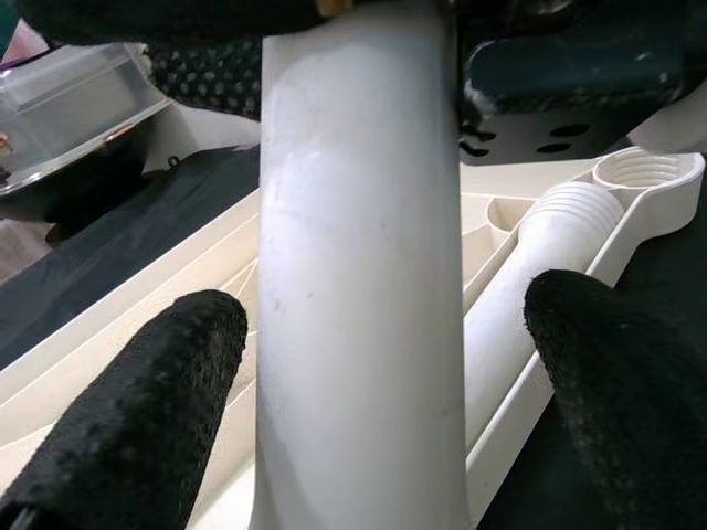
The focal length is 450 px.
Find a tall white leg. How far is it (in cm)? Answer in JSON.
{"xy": [361, 361], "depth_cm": 7.1}
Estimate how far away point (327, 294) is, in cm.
7.3
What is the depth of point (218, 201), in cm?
56.7
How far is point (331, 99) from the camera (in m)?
0.072
